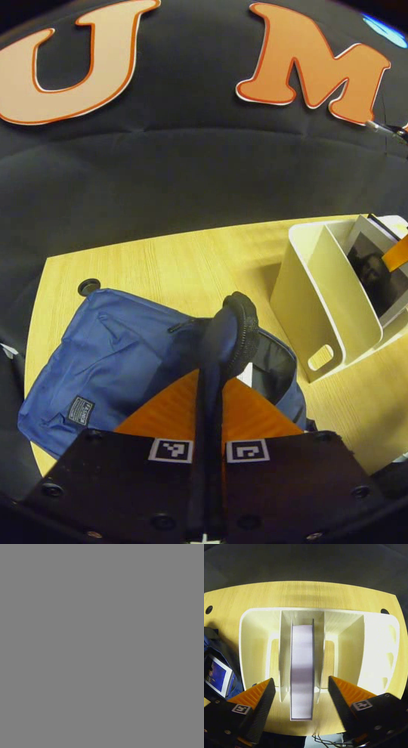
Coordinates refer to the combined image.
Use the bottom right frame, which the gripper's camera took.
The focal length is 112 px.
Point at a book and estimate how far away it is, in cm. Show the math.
Pixel: (301, 669)
Endpoints: (290, 669), (314, 670)
Apparent size = √((314 − 290)² + (670 − 669)²) = 24 px
Real size ≈ 2.9 cm
Depth = focal length × real size / apparent size = 112 × 2.9 / 24 = 13.5 cm
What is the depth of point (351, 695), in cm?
8.5
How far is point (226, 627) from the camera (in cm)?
40.9
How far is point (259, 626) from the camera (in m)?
0.274
